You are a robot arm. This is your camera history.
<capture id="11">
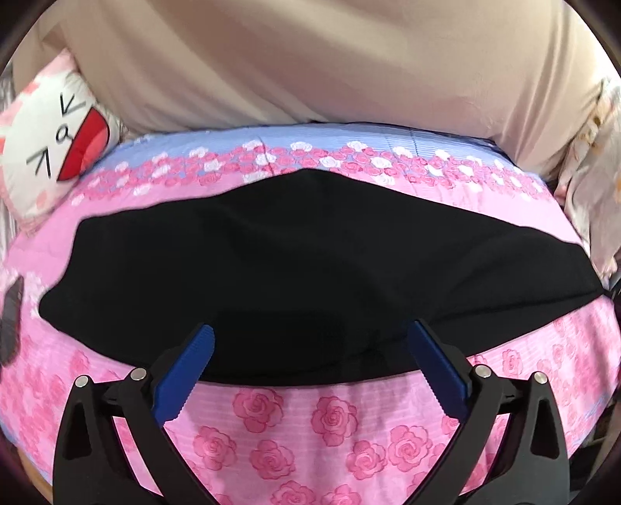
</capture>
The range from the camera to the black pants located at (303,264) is 9 in.
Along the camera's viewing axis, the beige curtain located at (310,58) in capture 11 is 11 in out.
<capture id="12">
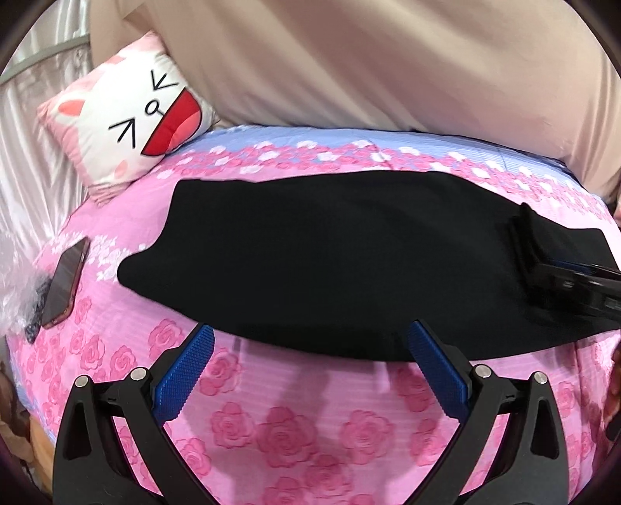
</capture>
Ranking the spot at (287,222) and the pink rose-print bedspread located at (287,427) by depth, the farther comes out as the spot at (287,222).
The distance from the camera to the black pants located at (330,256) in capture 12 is 7 in.
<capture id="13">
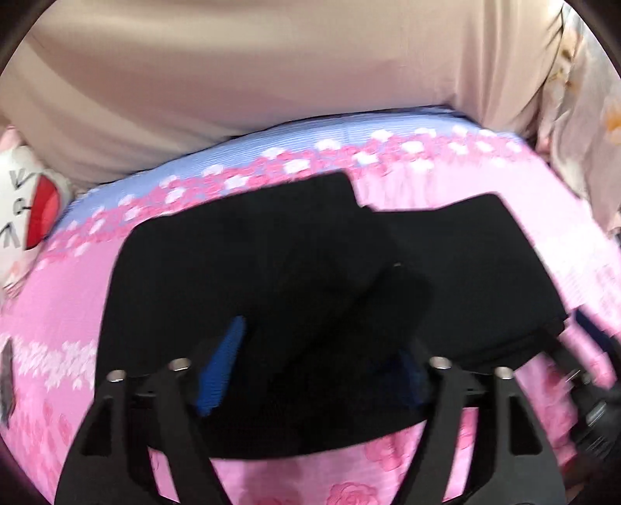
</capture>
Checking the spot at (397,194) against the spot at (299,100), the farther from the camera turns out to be the spot at (299,100).
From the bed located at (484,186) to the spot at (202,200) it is 16 in.
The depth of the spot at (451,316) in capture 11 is 8 in.
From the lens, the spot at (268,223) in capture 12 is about 8 in away.
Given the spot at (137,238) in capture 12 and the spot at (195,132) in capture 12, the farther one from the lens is the spot at (195,132) in capture 12.
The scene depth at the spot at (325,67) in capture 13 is 11 in.
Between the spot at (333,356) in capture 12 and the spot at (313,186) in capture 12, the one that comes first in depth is the spot at (333,356) in capture 12.
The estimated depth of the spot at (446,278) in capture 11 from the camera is 9 in.
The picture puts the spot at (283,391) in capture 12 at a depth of 5 in.
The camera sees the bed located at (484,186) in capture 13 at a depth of 11 in.
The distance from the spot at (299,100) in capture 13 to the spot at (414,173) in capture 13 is 9 in.
